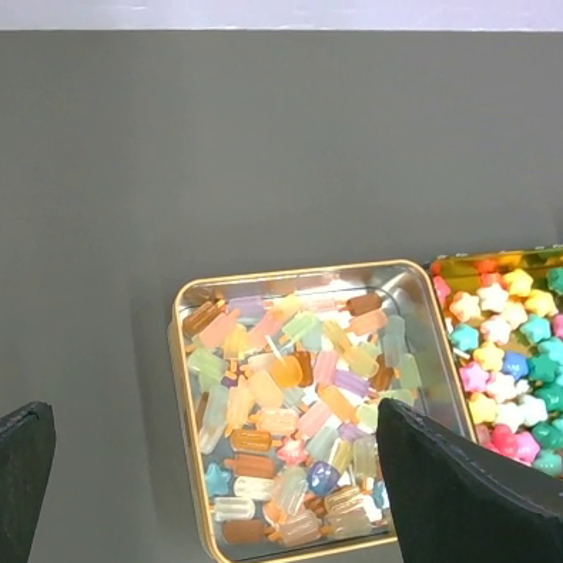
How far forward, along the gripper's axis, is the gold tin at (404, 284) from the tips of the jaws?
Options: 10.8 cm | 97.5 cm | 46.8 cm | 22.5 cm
22.5 cm
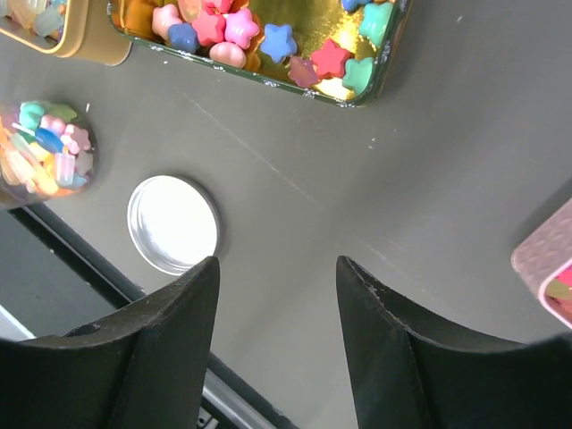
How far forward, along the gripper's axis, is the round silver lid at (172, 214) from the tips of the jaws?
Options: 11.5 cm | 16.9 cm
11.5 cm
